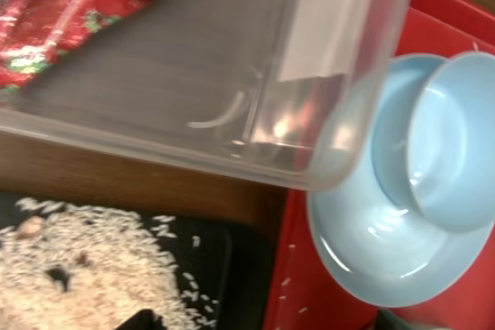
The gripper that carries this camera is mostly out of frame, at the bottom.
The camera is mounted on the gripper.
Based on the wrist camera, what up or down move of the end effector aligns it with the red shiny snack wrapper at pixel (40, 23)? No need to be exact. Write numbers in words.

Three inches up.

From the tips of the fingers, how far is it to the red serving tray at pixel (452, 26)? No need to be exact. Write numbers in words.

Eleven inches.

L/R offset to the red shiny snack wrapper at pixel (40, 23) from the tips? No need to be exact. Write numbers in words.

Four inches left.

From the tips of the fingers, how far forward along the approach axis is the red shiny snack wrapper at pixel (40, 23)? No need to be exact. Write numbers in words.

Five inches.

